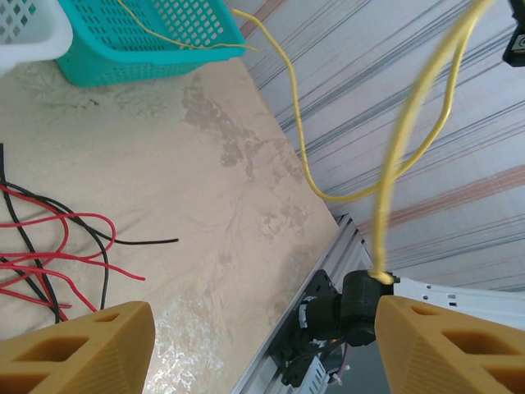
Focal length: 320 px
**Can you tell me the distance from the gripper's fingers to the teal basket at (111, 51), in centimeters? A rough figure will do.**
29 cm

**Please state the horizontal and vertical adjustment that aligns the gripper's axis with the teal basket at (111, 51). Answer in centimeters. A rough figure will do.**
14 cm left and 6 cm up

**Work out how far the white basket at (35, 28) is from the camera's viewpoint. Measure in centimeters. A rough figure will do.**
27 cm

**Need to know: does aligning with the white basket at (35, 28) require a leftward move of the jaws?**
yes

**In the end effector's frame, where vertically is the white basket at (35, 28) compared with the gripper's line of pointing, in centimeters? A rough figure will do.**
8 cm up

